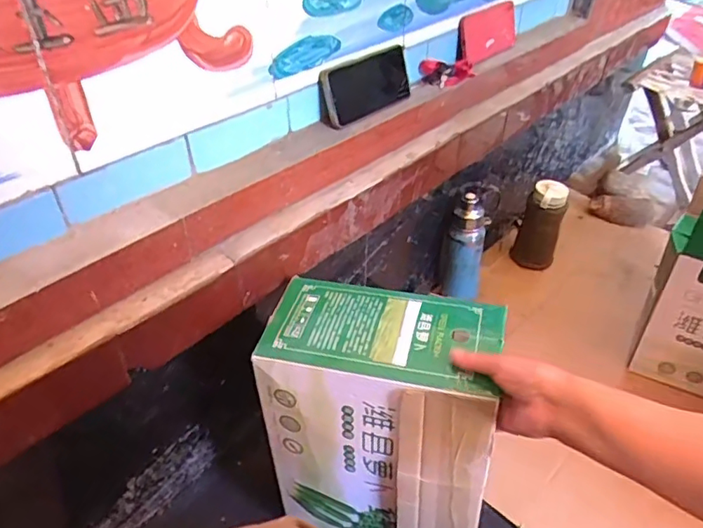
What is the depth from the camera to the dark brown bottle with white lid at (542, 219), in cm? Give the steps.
Opposite edges: (555, 180), (526, 268)
Real size across the view ≈ 20.7 cm
Size in the image = √((555 - 526)² + (268 - 180)²) = 93 px
Focal length ≈ 560 px
Distance from the camera = focal length × real size / size in the image = 560 × 20.7 / 93 = 124.6 cm
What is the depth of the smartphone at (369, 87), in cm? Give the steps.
Opposite edges: (319, 103), (407, 72)
Real size across the view ≈ 12.9 cm
Size in the image = √((407 - 319)² + (103 - 72)²) = 93 px
Distance from the camera = focal length × real size / size in the image = 560 × 12.9 / 93 = 77.7 cm
